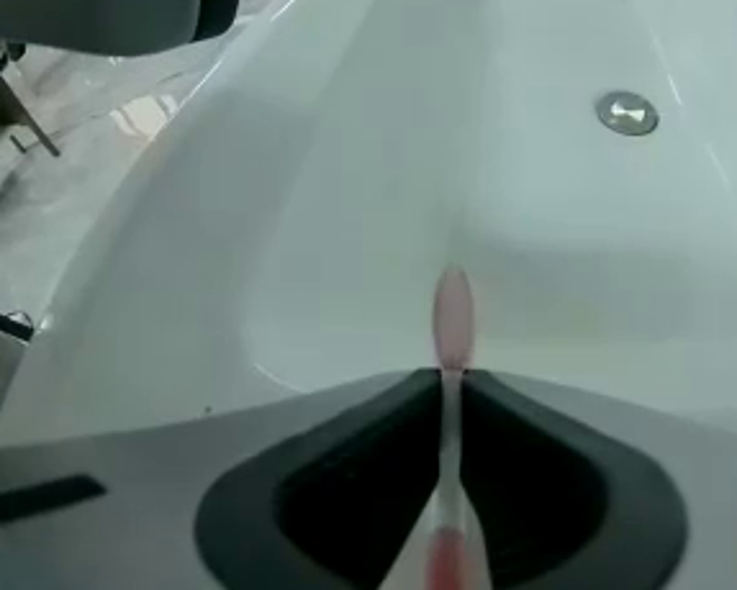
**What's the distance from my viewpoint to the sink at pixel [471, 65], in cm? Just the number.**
36.7

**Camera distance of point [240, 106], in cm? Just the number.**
19.1

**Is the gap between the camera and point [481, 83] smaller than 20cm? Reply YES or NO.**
NO

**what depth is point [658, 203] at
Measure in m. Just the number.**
0.260

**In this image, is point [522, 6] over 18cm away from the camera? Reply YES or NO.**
YES

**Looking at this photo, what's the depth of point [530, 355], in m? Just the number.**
0.252

